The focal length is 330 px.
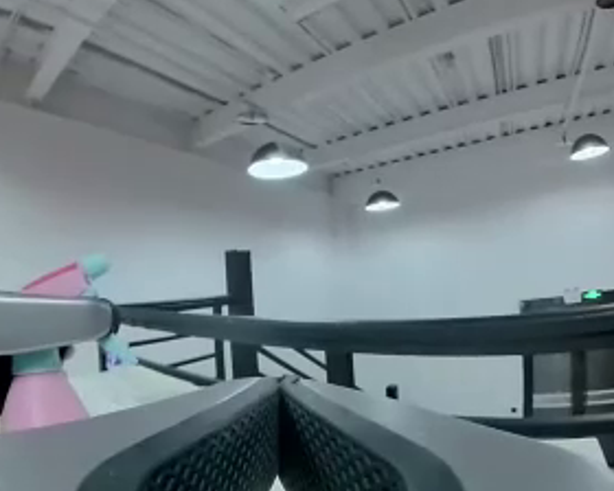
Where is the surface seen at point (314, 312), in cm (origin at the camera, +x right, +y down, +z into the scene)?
(12.6, 107.5, 530.7)

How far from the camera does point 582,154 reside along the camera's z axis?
11.428 feet

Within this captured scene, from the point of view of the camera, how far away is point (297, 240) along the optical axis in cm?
512.1

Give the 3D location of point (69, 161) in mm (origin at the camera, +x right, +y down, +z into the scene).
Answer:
(-2242, -755, 2618)

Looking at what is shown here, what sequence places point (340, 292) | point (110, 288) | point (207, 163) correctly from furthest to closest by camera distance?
point (340, 292), point (207, 163), point (110, 288)

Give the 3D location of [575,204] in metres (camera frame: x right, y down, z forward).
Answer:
(4.183, -0.529, 4.390)

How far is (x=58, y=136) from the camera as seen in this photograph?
99.67 inches

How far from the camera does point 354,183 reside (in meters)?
6.150

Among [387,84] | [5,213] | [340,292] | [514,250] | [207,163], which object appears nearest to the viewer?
[5,213]

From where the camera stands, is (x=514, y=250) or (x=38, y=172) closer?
(x=38, y=172)

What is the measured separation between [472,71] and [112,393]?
406.3 centimetres

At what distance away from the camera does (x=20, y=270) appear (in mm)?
2258

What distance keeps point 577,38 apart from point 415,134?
2.266 metres

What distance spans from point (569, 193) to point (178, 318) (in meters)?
5.700

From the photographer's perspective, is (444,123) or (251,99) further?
(444,123)

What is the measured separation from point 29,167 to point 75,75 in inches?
39.67

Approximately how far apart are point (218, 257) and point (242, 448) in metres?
3.988

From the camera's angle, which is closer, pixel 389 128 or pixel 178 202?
pixel 178 202

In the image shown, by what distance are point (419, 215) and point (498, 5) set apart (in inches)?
152.70

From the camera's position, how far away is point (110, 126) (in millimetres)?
2952

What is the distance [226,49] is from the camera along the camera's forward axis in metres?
2.578

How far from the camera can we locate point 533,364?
514.6 cm

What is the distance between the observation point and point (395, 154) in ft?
18.092
